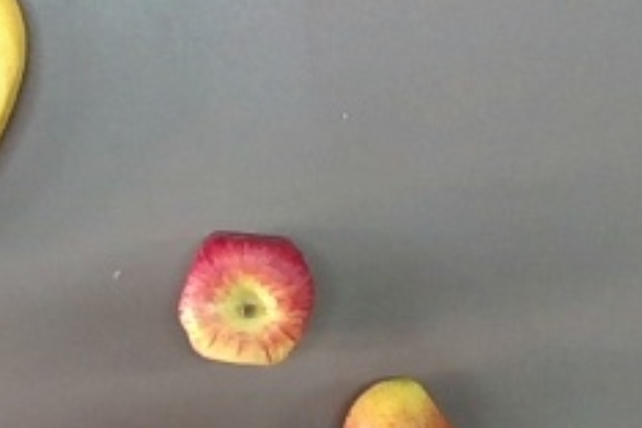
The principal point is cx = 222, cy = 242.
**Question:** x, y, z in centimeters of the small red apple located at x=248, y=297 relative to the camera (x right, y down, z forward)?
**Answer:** [1.2, 2.6, 50.3]

